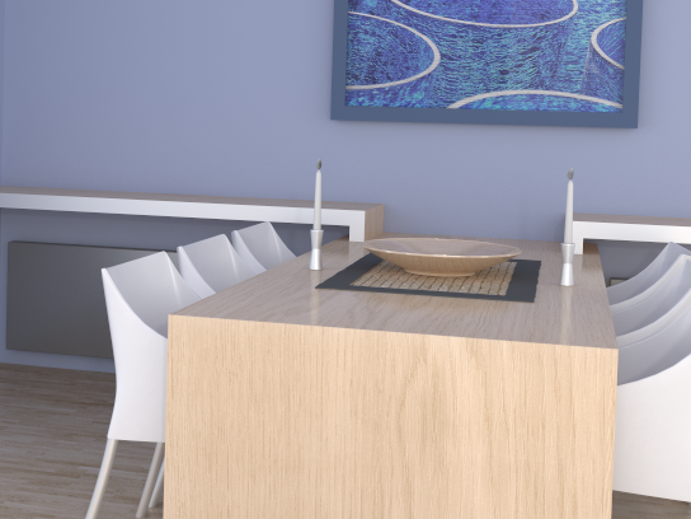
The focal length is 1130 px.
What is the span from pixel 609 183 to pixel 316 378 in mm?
2464

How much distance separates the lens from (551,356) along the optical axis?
2.46 meters

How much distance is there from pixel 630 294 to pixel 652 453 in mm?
1631

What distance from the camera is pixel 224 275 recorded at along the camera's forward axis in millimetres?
3777

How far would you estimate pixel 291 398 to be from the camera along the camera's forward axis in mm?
2583

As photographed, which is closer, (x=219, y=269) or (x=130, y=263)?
(x=130, y=263)

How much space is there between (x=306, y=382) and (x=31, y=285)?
292 centimetres

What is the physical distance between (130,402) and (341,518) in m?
0.62

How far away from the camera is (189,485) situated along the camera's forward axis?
2654 millimetres

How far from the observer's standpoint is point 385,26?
15.4ft

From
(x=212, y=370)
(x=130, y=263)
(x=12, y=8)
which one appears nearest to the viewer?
(x=212, y=370)

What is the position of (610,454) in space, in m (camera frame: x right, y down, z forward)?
(0.55, 0.41, 2.46)

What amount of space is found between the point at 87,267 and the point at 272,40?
4.37ft

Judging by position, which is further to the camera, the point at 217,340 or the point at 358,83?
the point at 358,83

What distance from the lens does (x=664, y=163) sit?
15.2 ft

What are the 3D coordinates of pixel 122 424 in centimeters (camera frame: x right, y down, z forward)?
(-56, 41, 284)

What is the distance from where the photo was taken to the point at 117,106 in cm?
505

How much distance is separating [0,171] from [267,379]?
10.0 ft

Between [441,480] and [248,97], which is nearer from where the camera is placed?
[441,480]

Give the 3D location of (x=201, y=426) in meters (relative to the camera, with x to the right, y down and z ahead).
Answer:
(-0.34, 0.39, 2.63)

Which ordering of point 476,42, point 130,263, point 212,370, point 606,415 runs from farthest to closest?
point 476,42 → point 130,263 → point 212,370 → point 606,415

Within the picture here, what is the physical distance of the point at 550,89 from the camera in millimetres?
4609

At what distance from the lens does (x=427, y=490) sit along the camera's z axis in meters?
2.54
